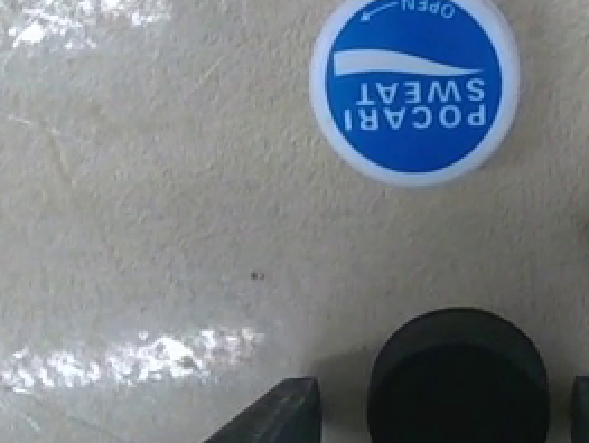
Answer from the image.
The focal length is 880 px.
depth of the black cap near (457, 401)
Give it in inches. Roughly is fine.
~5 inches.
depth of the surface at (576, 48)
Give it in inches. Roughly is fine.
~5 inches.
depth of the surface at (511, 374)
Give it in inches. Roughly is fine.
~5 inches.
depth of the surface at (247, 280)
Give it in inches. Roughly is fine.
~6 inches.
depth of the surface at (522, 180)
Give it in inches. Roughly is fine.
~5 inches.
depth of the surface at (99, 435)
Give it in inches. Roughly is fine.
~6 inches.
